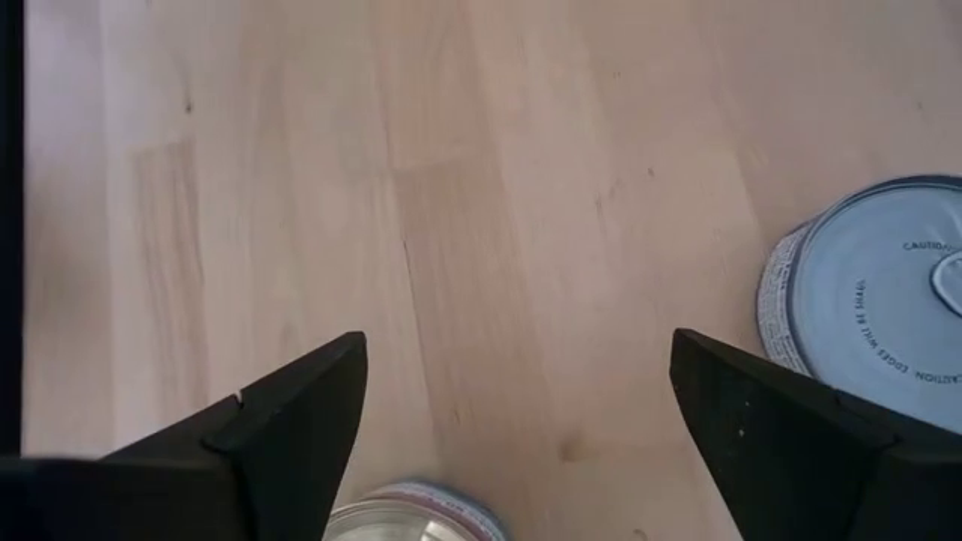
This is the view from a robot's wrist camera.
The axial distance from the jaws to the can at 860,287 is 5 centimeters.
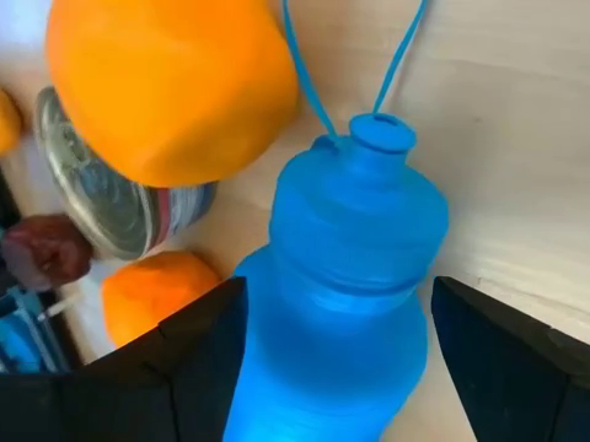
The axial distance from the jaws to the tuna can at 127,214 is 7 centimeters.
